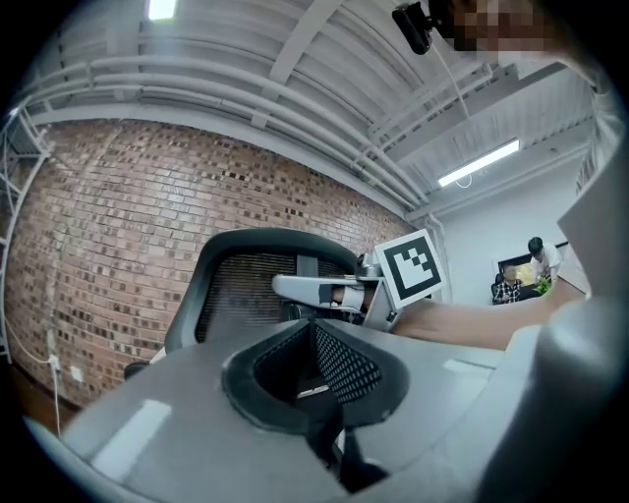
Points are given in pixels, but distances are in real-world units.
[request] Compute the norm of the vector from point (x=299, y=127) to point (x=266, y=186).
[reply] 0.77 m
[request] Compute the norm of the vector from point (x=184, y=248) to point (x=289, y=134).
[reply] 1.54 m
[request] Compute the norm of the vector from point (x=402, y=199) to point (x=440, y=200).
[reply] 0.75 m
